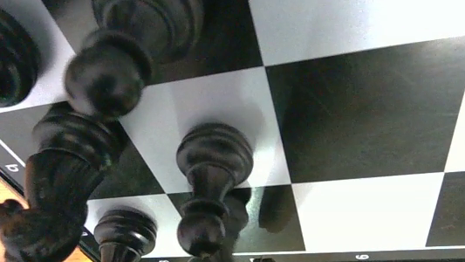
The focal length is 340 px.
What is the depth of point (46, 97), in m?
0.07
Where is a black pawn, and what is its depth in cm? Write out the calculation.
Position in the image: (215, 154)
Edges: (214, 124), (214, 252)
Span in the image = 252 - 124 = 128 px
Physical span ≈ 2.4 cm
Distance = focal length × physical span / span in the image = 340 × 2.4 / 128 = 6.4 cm
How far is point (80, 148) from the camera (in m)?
0.07
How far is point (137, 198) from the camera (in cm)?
9.0
